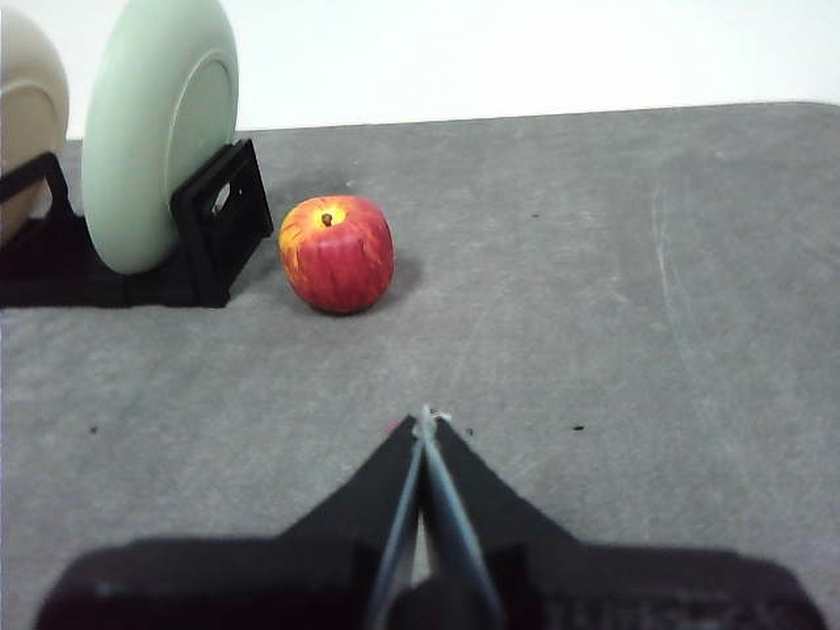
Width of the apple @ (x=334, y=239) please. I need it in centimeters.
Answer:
6.8 cm
